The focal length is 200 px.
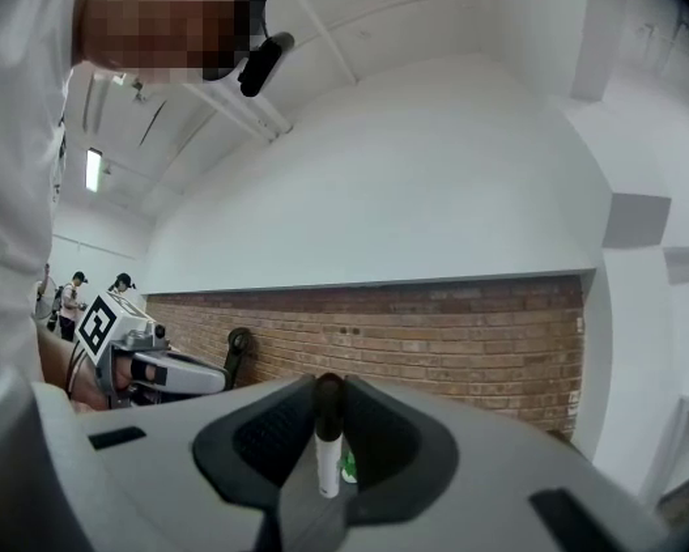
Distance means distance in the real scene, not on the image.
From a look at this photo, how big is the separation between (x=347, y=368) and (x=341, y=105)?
1.790 metres

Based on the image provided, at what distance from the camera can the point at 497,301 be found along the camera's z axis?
28.55 inches

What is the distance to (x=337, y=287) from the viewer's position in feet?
3.217

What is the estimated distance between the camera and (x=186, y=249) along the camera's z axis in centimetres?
189.4

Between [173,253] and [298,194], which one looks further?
[173,253]

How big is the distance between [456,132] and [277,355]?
1.609m

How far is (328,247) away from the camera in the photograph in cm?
98.7

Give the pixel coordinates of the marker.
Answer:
[324, 442]

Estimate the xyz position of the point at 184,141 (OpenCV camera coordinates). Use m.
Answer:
(-1.927, -1.691, 1.729)

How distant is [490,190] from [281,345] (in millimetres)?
1362

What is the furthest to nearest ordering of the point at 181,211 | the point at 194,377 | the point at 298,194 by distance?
the point at 181,211
the point at 298,194
the point at 194,377

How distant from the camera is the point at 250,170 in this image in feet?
5.170

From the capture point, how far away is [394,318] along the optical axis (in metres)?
0.905

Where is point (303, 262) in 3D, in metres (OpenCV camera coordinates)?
(-0.216, -0.075, 1.038)

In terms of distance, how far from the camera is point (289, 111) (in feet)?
5.131

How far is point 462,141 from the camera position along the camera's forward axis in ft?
2.584

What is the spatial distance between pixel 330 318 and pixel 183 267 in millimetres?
1937

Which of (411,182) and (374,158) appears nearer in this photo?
(411,182)
